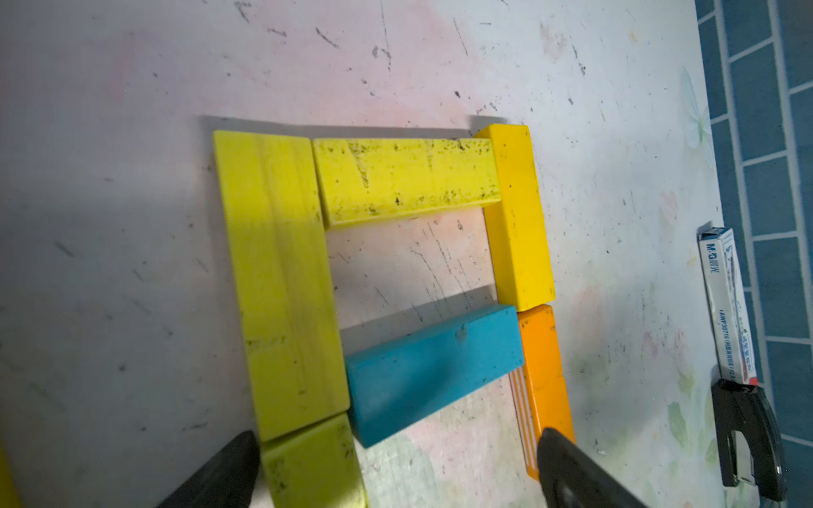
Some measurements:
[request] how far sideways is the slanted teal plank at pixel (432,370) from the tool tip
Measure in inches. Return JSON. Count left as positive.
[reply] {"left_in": -0.6}
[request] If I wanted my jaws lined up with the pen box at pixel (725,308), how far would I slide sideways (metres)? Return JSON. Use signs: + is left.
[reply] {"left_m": -0.343}
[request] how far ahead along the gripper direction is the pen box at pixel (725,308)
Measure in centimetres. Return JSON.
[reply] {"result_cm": 18.6}
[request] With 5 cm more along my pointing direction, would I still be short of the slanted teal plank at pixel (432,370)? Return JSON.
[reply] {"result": false}
